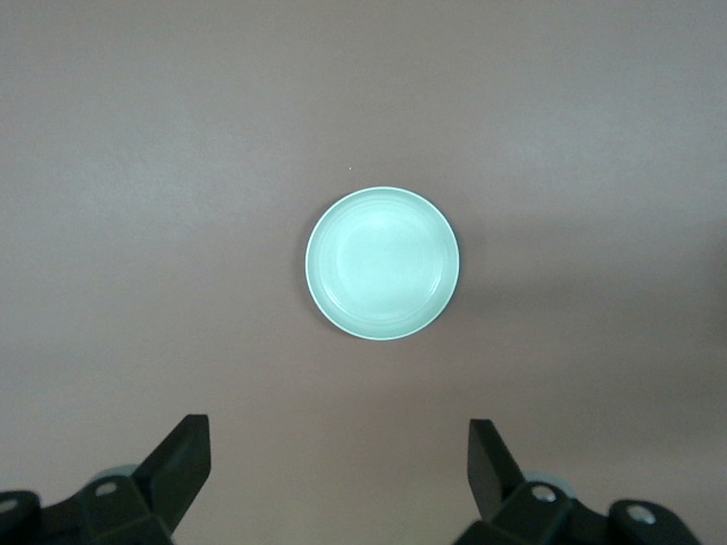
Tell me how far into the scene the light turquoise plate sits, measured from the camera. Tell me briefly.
535 mm or so.
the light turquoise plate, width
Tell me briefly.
It's about 179 mm across.
